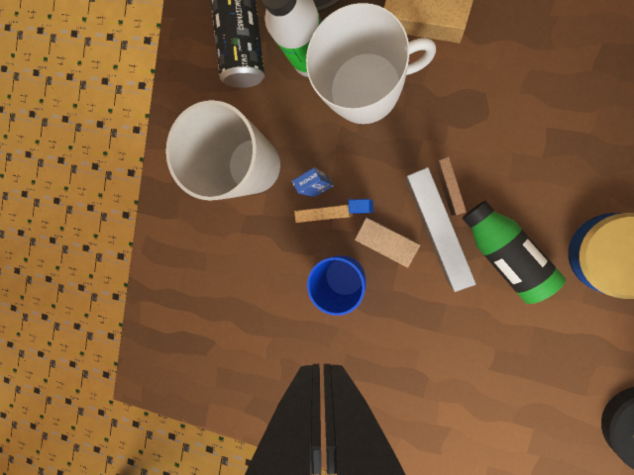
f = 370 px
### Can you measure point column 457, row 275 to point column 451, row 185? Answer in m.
0.094

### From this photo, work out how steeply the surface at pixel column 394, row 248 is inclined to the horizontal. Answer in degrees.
0

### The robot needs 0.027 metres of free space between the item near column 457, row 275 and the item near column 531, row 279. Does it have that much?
Nope.

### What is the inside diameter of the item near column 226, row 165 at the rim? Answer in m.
0.090

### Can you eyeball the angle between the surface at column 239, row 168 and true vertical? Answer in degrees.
90

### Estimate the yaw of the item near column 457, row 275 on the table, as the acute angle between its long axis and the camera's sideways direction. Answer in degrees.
68

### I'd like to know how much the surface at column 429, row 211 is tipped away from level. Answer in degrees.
1

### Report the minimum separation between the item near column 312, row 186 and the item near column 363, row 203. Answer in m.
0.033

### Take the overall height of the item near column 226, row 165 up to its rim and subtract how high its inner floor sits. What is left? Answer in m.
0.111

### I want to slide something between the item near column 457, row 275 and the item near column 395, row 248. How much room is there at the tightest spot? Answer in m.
0.012

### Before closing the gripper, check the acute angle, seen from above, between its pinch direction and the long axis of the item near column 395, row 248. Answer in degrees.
28

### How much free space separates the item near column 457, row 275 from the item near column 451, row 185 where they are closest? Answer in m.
0.010

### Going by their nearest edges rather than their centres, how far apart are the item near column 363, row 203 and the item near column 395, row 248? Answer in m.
0.005

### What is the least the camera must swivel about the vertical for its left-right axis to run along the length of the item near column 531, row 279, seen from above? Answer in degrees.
50

